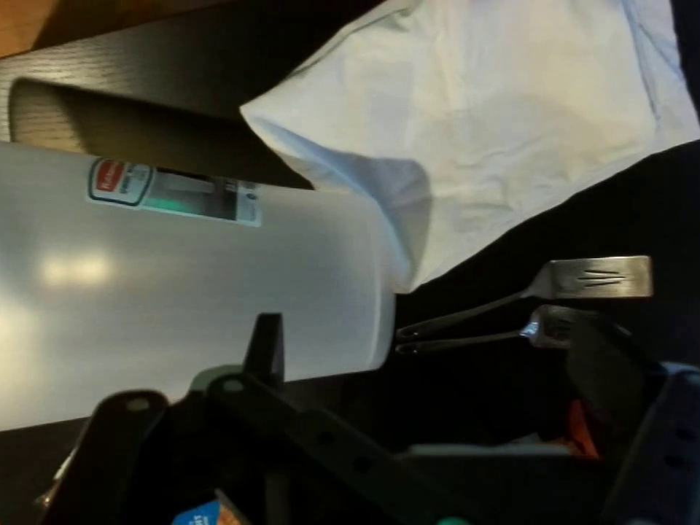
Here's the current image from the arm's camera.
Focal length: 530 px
Checking: how far is the container @ (150, 292) from my camera right now? (Unit: inches)
14.3
is the camera less than 40 inches away from the spot at pixel (459, 313)
Write 1 for yes and 0 for no.
1
What is the depth value of the spot at pixel (300, 153)? (Unit: inches)
18.8
